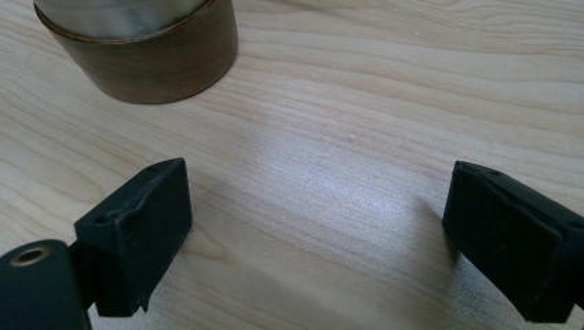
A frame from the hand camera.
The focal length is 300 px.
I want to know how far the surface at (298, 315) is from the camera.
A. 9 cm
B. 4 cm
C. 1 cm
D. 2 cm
A. 9 cm
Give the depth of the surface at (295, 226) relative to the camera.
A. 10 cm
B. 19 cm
A. 10 cm
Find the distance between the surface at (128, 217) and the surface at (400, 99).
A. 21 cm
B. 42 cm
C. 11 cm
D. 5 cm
C. 11 cm
